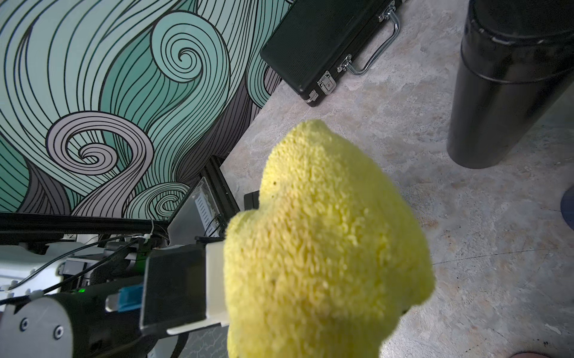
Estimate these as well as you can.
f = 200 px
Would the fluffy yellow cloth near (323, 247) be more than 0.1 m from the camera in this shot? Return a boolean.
false
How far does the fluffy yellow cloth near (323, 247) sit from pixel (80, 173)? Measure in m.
Approximately 0.654 m.
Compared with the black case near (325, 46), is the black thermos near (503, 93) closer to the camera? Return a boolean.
true
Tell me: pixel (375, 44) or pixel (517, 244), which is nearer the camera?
Pixel (517, 244) is nearer.
